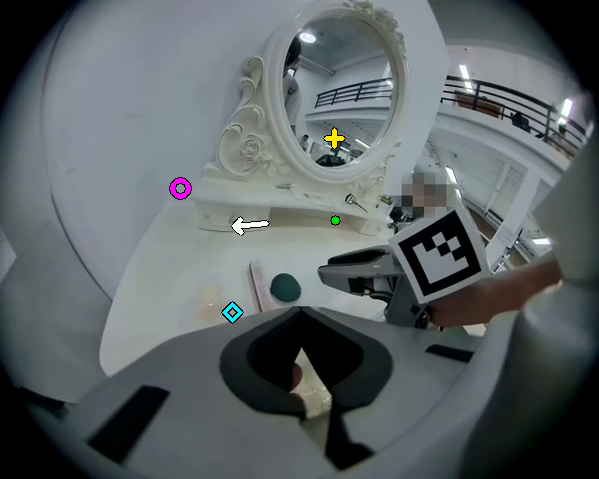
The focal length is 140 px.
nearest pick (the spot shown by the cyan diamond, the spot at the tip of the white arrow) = the spot shown by the cyan diamond
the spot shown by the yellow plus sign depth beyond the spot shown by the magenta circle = 4689 mm
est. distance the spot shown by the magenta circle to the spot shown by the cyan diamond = 390 mm
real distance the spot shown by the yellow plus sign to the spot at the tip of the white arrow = 6412 mm
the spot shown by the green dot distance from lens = 591 mm
